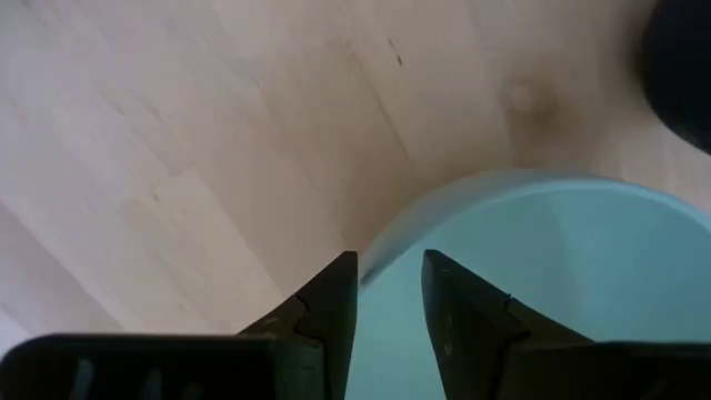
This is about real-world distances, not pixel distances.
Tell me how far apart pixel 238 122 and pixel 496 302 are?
141 mm

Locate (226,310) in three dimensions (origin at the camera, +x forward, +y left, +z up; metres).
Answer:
(0.211, 0.078, -0.063)

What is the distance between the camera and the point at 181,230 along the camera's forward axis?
19.0 cm

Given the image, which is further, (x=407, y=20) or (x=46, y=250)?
(x=46, y=250)

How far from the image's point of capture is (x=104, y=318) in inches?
8.29

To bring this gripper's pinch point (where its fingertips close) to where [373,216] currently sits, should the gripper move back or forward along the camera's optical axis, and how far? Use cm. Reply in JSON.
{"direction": "forward", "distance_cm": 8.1}

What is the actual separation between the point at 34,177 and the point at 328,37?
0.526ft

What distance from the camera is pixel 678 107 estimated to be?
5.91 inches

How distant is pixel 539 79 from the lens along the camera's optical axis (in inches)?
6.53

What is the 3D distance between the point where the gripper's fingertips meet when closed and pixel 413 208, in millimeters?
73

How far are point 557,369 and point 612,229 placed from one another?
0.146 meters

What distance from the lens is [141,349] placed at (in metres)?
0.034

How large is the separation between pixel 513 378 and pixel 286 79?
0.147 m

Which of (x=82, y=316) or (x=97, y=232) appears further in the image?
(x=82, y=316)

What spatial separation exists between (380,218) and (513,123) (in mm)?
81

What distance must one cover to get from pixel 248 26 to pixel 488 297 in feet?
0.476

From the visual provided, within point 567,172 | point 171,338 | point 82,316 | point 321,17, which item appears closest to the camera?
point 171,338

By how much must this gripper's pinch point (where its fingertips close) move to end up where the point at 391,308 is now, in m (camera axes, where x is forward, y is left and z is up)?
(0.065, -0.006, -0.032)

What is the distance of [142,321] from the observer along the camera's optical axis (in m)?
0.212

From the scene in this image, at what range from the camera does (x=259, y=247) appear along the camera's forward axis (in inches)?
7.68

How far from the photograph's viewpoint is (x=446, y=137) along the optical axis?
0.175m

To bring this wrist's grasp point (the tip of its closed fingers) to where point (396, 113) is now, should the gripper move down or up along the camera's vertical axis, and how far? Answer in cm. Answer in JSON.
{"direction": "up", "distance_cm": 6.2}

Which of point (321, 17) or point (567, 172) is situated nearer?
point (321, 17)

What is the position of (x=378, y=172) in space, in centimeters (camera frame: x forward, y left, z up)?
(18.1, -1.0, 1.6)

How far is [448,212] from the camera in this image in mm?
126

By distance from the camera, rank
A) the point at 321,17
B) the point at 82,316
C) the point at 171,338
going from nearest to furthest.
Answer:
the point at 171,338 < the point at 321,17 < the point at 82,316

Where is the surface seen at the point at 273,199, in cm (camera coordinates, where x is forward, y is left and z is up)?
(18.5, 4.4, 0.2)
